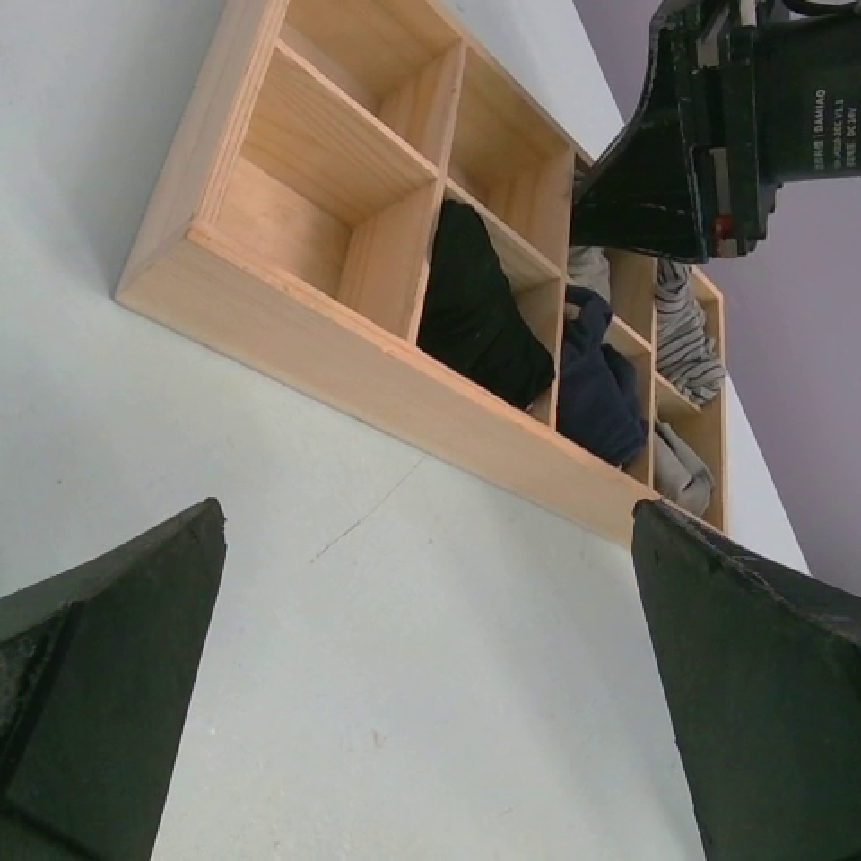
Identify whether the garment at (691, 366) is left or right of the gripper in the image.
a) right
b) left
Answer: a
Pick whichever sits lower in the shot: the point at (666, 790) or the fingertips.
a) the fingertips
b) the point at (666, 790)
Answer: b
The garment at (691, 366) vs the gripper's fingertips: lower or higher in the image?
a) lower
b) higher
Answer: b
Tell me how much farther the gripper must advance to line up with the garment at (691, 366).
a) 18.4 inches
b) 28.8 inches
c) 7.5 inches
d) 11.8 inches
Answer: c
